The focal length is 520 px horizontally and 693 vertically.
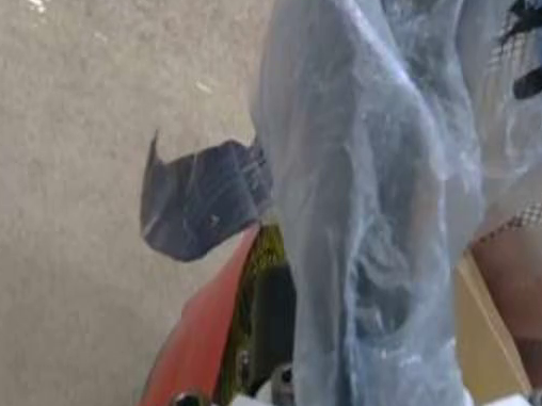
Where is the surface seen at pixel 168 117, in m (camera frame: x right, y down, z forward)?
(-0.104, -0.065, 0.543)

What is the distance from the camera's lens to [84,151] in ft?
1.60

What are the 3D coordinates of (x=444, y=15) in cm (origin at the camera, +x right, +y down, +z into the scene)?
(3.5, -2.8, 10.6)

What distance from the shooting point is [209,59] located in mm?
602

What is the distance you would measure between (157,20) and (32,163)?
0.20 meters

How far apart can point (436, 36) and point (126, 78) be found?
474mm

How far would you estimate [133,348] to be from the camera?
17.23 inches

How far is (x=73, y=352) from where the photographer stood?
1.363 feet

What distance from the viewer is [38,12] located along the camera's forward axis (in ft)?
1.71

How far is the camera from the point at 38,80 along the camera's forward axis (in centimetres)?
49.4

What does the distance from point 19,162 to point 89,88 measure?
9.1 centimetres

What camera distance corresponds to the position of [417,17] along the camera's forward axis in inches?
4.15

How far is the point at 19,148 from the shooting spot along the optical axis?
0.46 m

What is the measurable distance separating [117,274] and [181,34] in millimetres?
237

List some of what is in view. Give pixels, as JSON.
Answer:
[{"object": "liner", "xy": [381, 194]}]
